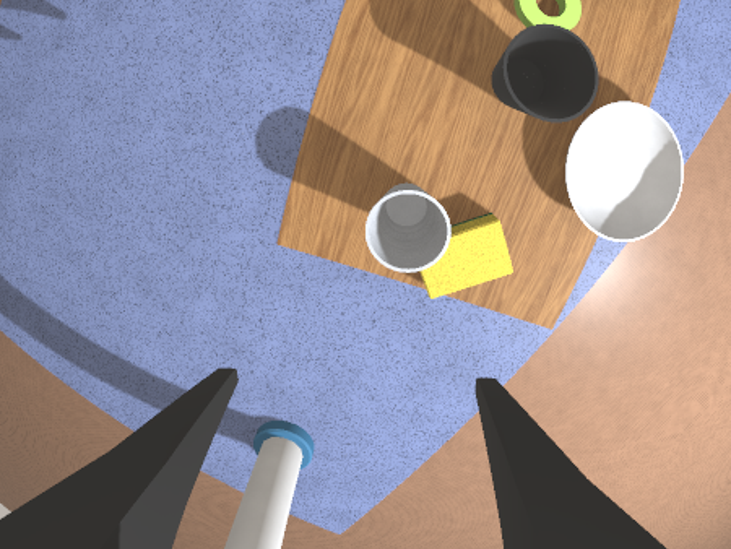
Tell me if the sponge located at <470, 257> is nearer to the camera than 0.19 meters. Reply YES or NO.
=> NO
Which of the two, the cup located at <408, 229> or the spot at <570, 82>, is further from the camera?
=> The cup located at <408, 229>
what is distance of the bowl located at <624, 171> to the camera
=> About 0.379 meters
Is the spot at <392, 382> nearer the camera than the spot at <147, 130>, or is it the reverse?
=> The spot at <147, 130>
Which is closest to the camera between the spot at <5, 229> and the spot at <267, 38>?
=> The spot at <267, 38>
Range to the spot at <314, 241>?
=> About 0.445 meters
Depth of the spot at <645, 164> from the viewer?
=> About 0.372 meters
